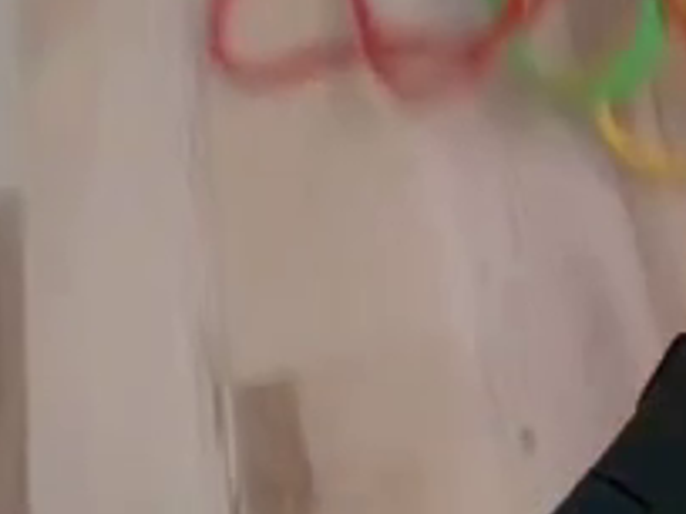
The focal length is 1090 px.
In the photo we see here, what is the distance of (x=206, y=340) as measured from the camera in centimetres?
22.5

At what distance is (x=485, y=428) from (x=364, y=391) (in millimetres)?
25

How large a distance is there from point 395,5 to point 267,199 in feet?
0.156

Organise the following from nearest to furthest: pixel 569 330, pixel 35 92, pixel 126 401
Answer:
1. pixel 569 330
2. pixel 126 401
3. pixel 35 92

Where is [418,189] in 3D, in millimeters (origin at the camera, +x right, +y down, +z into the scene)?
(15, -13, 214)

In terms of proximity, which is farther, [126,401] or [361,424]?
[126,401]

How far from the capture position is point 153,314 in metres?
0.233

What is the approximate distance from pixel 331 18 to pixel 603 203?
0.075 metres

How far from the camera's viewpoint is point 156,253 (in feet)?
0.778

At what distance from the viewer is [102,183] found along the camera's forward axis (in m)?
0.249

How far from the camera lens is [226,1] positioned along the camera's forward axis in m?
0.250

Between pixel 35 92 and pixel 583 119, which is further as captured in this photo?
pixel 35 92

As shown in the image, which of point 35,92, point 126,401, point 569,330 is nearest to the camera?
point 569,330

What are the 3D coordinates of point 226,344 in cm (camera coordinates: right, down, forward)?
(-2.0, 1.6, 22.3)

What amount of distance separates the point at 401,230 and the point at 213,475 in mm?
56

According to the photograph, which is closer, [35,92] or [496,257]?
[496,257]

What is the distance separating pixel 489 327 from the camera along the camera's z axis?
19.9cm

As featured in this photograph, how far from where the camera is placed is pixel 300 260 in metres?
0.221

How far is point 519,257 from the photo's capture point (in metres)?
0.200

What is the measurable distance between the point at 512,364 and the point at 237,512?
57 mm

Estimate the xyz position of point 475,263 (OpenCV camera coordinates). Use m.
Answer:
(0.025, 0.001, 0.204)

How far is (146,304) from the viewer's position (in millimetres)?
234

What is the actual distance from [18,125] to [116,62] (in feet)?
0.084
